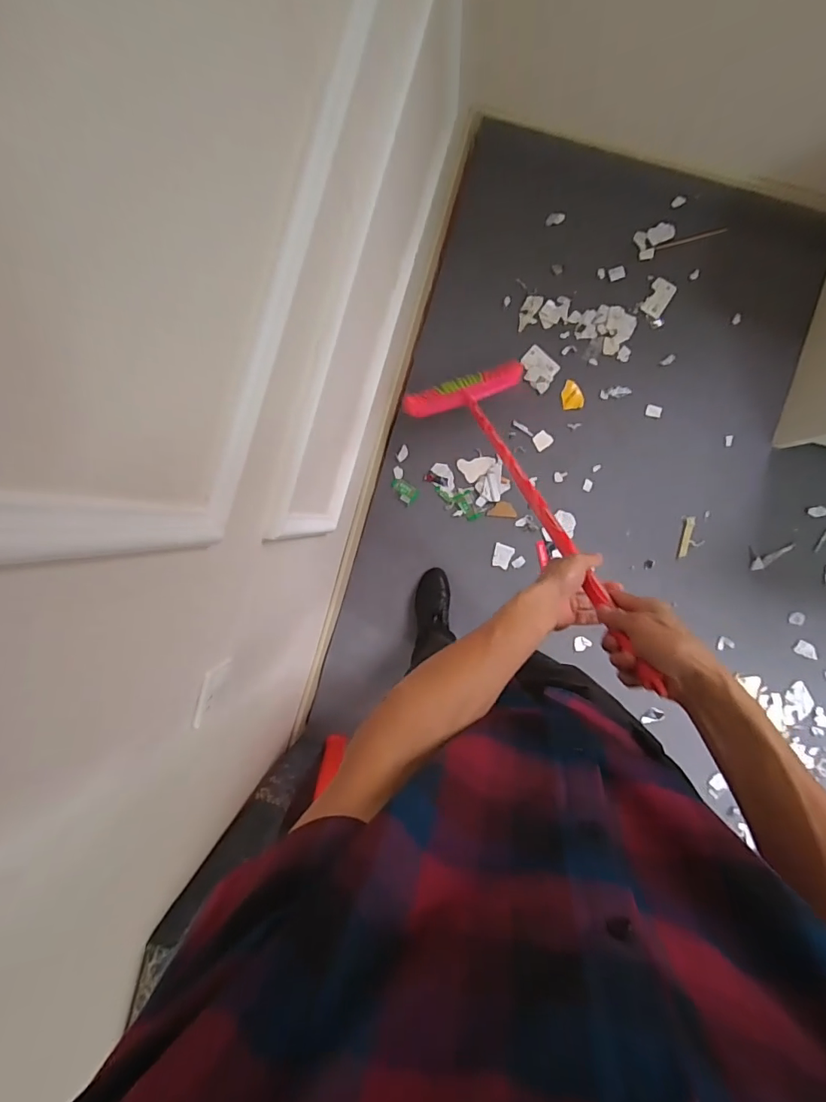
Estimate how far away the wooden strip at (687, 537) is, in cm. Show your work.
Opposite edges: (690, 516), (682, 558)
Actual size ≈ 12.0 cm
Size in pixels = √((690 − 682)² + (558 − 516)²) = 43 px
Focal length ≈ 470 px
Distance from the camera = focal length × actual size ÷ size in pixels = 470 × 12.0 ÷ 43 = 131.2 cm
